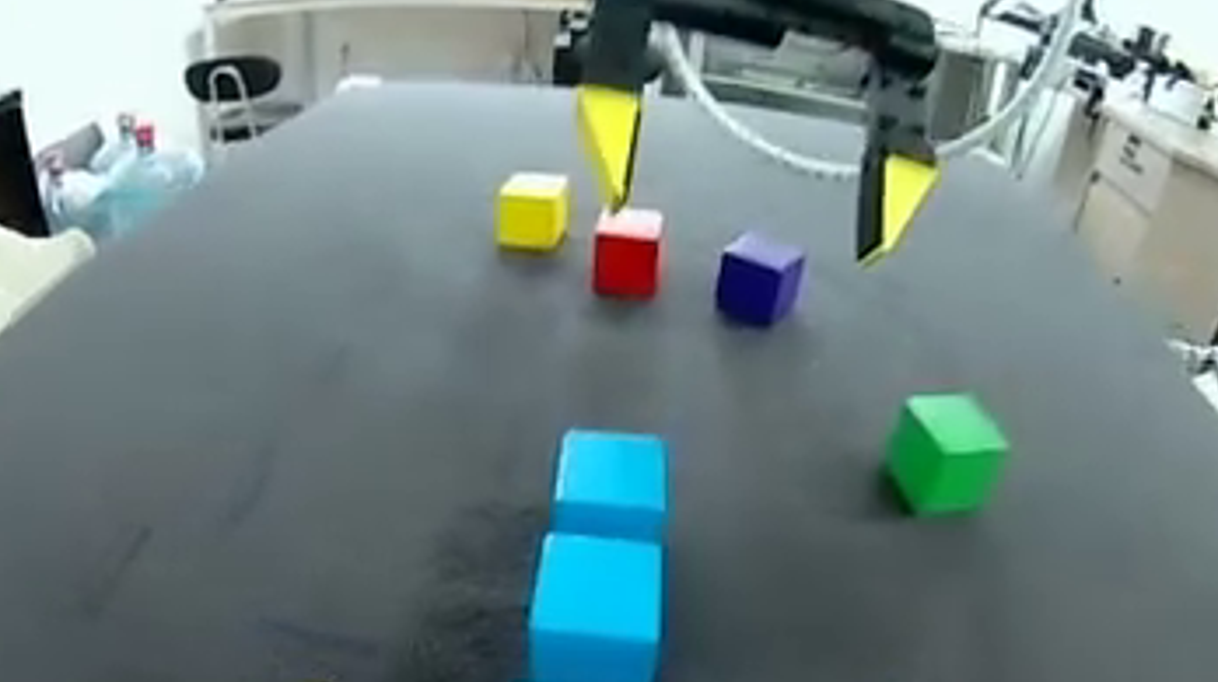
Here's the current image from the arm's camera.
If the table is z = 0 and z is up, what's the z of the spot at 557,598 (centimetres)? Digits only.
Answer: 2.9
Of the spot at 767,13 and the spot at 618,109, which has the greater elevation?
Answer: spot at 767,13
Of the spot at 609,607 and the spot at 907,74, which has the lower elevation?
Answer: spot at 609,607
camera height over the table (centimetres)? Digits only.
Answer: 16.8
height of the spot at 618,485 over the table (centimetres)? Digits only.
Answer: 2.9
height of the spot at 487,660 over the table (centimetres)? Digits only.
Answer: 0.0
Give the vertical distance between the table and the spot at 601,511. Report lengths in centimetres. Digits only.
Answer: 2.8
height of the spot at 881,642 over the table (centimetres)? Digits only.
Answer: 0.0
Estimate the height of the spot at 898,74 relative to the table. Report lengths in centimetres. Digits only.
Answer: 13.0
